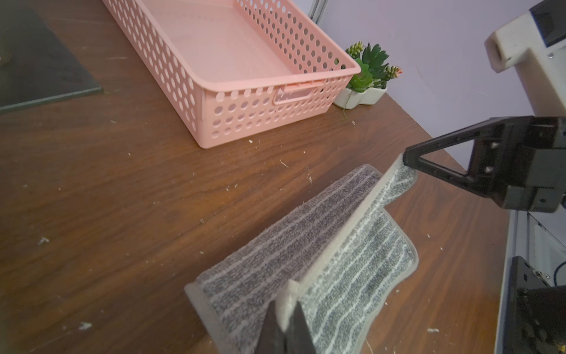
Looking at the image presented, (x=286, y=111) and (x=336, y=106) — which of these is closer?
(x=286, y=111)

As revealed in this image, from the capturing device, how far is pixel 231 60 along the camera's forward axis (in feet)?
1.104

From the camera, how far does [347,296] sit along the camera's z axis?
7.60 inches

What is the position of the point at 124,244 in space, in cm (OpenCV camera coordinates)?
(-13.0, 4.5, 16.2)

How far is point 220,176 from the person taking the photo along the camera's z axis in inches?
8.62

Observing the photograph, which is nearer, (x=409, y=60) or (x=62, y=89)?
(x=62, y=89)

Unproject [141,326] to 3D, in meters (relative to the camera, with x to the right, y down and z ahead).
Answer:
(-0.102, 0.095, 0.142)

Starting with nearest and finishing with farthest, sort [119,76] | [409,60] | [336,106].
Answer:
[119,76]
[336,106]
[409,60]

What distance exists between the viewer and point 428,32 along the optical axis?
1.555 feet

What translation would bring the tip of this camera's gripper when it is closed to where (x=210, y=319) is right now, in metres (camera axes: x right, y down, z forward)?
(-0.053, 0.040, 0.047)

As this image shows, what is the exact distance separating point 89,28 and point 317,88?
1.022 ft

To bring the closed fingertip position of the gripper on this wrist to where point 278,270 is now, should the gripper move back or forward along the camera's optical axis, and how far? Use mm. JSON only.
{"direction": "forward", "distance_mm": 80}

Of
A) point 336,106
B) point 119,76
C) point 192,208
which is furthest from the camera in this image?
point 336,106

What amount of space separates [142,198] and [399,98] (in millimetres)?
640

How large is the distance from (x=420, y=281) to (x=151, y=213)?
30.7 centimetres

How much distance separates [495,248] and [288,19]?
0.515 m

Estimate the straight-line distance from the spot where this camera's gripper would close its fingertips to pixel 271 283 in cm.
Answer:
7.7

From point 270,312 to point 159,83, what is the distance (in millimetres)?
278

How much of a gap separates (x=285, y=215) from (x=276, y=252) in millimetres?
45

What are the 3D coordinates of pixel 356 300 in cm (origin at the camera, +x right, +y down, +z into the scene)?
(7.2, 10.6, 19.5)

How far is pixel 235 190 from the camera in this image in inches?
8.52

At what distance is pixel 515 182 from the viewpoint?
163 millimetres

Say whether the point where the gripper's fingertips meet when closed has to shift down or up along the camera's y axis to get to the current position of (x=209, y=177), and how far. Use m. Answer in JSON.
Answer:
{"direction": "up", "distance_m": 0.058}

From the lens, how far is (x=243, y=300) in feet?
0.505

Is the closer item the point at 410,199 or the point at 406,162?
the point at 406,162

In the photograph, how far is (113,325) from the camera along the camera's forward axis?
13.8 cm

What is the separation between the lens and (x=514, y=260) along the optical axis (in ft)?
1.090
